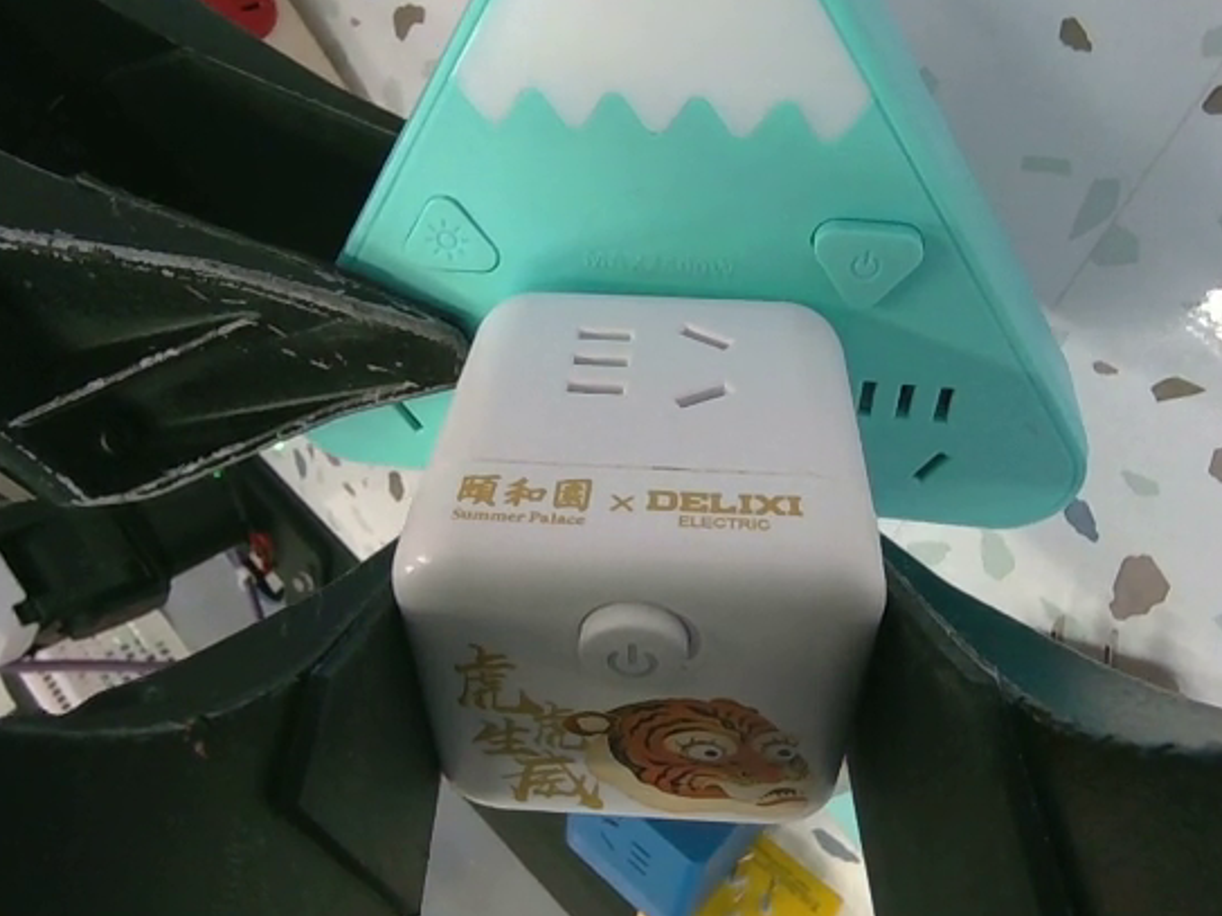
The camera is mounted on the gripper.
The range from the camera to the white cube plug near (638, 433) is 0.110 m.
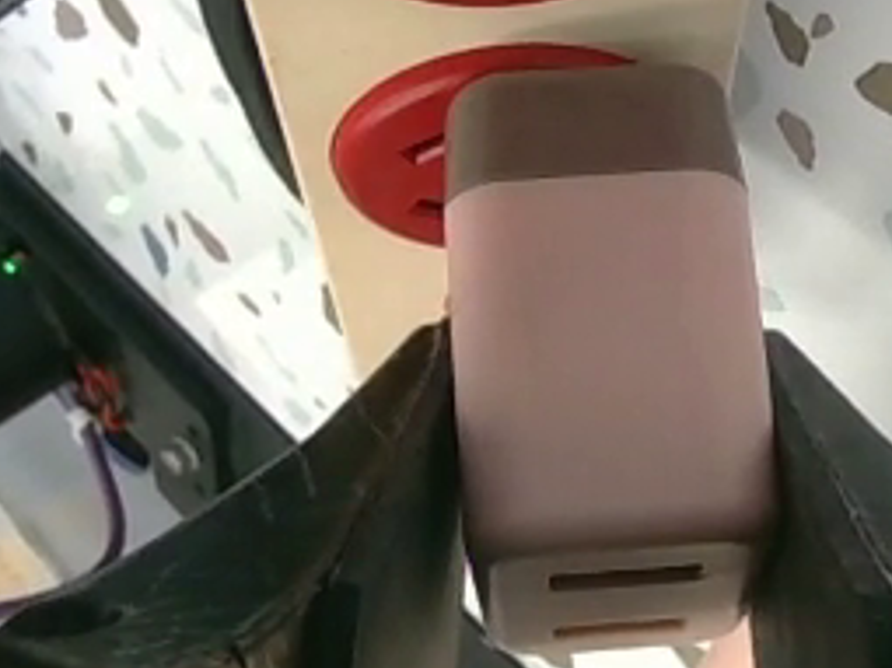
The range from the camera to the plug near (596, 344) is 0.115 m.
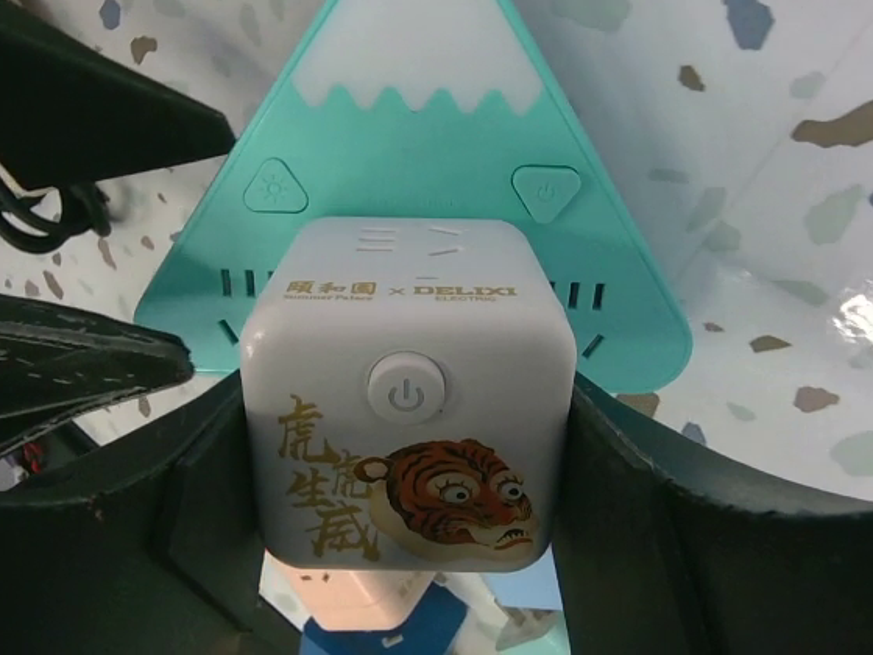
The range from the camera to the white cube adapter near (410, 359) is 0.099 m.
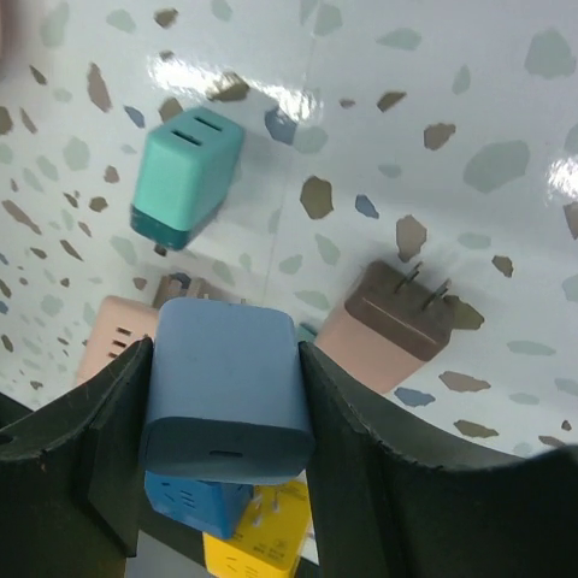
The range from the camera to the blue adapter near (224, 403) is 0.113 m.
